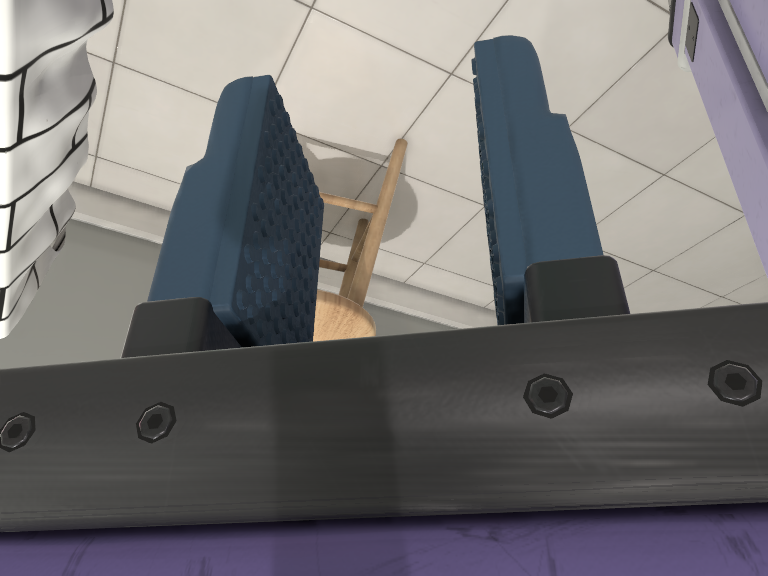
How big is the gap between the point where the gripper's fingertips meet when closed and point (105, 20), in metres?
0.357

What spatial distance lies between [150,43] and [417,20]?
0.518 m

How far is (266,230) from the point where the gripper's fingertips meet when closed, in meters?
0.040

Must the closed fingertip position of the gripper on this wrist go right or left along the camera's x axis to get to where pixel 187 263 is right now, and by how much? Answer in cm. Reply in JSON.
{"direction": "left", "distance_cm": 3.0}

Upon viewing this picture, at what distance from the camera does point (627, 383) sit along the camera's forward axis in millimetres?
62

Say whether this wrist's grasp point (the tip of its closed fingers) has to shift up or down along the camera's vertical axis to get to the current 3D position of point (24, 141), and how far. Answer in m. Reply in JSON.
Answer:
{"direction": "up", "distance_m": 0.064}

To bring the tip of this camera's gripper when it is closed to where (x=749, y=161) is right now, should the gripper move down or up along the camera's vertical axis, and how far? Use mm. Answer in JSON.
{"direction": "up", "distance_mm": 119}

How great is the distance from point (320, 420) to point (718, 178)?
1.654 m

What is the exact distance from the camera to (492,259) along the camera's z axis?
101 mm

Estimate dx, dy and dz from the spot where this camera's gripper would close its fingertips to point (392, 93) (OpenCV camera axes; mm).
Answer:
(17, -374, 1156)

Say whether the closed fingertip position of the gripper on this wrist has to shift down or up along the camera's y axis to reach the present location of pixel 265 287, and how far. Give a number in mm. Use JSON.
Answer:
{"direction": "down", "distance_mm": 32}

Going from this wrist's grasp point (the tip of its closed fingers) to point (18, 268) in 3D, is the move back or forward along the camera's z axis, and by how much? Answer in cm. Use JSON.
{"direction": "forward", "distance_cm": 40.6}

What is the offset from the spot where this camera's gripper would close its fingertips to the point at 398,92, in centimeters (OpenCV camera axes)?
(2.9, -37.5, 115.4)

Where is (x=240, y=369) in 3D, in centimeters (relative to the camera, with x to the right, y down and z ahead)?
(-1.7, 0.9, 7.1)

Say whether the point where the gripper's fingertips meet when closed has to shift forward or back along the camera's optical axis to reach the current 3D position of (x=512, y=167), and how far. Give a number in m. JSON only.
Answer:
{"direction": "back", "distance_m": 0.037}

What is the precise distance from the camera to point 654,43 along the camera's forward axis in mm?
1169

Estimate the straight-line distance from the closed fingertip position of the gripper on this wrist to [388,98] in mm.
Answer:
1224

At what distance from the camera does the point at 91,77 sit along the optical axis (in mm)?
448

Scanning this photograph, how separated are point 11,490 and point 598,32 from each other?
1.273 meters

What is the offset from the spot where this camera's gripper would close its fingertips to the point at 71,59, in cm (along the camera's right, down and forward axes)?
(-21.0, -12.1, 28.4)
